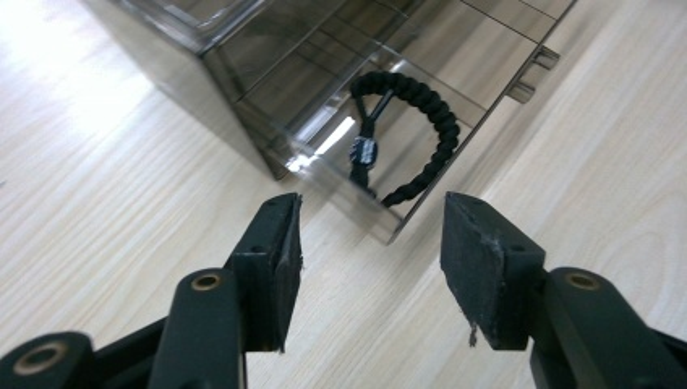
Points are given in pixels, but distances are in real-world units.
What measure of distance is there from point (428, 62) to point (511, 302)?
210mm

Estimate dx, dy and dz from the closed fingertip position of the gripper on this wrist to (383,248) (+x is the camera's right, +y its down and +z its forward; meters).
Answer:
(0.012, 0.022, 0.081)

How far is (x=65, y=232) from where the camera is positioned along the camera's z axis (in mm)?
216

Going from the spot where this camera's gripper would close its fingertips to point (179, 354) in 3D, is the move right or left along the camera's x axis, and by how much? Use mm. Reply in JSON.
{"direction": "left", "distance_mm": 34}

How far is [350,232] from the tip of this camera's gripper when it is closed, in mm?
88

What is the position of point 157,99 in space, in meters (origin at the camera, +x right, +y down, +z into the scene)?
(-0.135, -0.069, 0.254)

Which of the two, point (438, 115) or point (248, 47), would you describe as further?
point (438, 115)

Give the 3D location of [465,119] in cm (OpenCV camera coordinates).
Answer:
(7.8, -4.8, 22.5)

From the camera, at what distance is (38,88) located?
27.0cm

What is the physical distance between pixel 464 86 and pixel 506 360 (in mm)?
166

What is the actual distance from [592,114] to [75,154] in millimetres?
342

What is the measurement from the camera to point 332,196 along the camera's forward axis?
20.6 centimetres

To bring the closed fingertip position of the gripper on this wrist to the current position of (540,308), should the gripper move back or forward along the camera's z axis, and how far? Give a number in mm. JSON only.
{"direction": "back", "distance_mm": 44}

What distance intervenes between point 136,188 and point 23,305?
0.286ft

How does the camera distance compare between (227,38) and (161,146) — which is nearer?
(227,38)

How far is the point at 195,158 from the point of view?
230 mm

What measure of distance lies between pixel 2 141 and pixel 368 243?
0.891 ft

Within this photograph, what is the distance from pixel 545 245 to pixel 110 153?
0.278 metres

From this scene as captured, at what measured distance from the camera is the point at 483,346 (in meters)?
0.170

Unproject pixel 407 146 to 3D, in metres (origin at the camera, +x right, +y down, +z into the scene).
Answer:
(0.040, -0.030, 0.220)

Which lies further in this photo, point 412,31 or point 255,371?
point 412,31

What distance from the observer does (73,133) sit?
9.78 inches

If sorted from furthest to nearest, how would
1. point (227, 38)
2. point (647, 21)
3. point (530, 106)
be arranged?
point (647, 21), point (530, 106), point (227, 38)

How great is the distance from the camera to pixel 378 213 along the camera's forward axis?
0.153 meters

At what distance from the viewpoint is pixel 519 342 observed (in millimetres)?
75

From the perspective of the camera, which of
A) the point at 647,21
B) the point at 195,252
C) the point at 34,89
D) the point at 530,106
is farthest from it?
the point at 34,89

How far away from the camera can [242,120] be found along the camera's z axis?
163 mm
